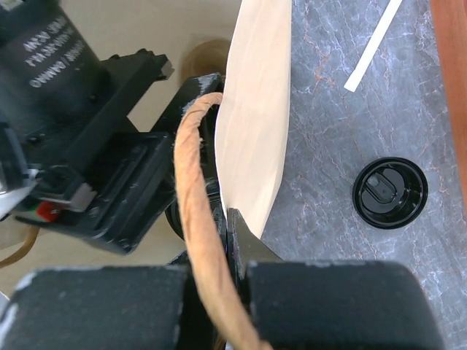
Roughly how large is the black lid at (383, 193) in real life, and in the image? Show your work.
Actual span ≈ 9.0 cm
Edges: (352, 193), (427, 193)
Span in the image = 427 - 352 = 75 px
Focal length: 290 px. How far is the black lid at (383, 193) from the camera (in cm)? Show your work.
Depth = focal length * actual span / span in the image = 290 * 9.0 / 75 = 34.8 cm
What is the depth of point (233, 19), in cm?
35.5
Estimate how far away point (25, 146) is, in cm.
11.4
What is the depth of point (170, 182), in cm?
12.7
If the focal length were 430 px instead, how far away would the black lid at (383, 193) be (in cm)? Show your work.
Depth = focal length * actual span / span in the image = 430 * 9.0 / 75 = 51.6 cm
